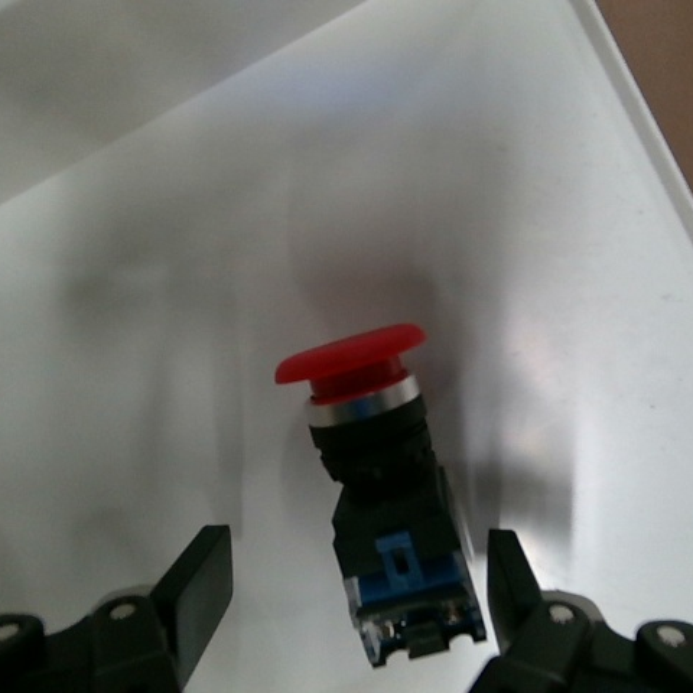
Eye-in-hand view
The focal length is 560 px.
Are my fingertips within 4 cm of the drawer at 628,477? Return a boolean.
false
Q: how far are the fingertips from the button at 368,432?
5.2 cm
